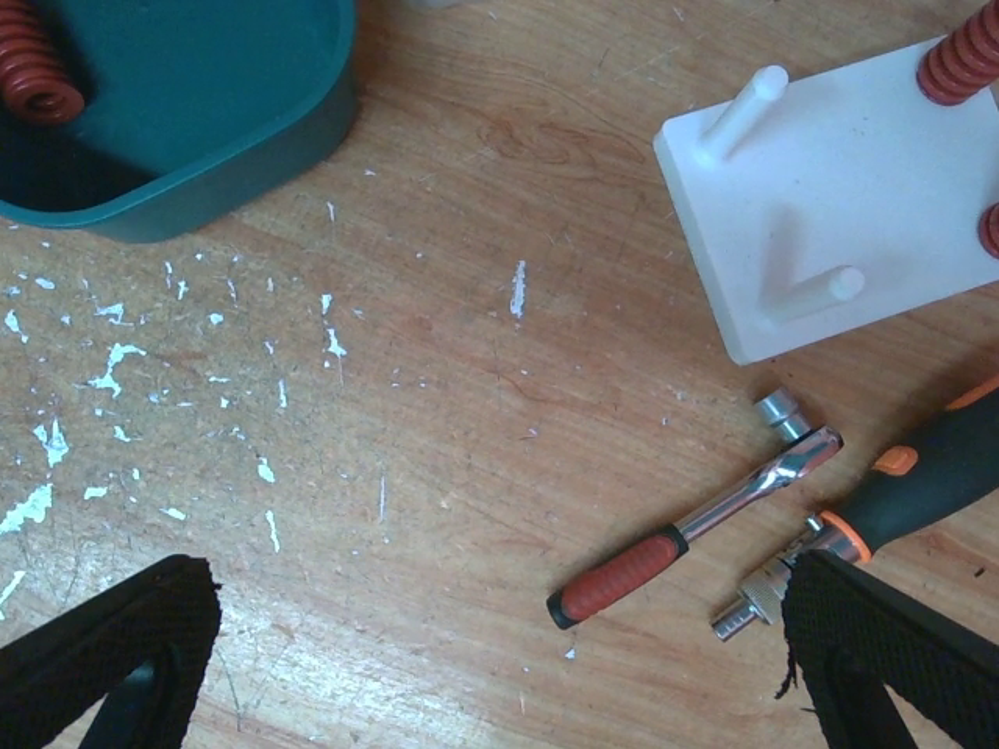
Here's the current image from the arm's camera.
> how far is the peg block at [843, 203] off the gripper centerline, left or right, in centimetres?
15.9 centimetres right, more or less.
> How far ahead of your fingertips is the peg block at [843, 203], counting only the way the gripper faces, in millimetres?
220 millimetres.
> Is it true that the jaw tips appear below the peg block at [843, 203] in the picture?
Yes.
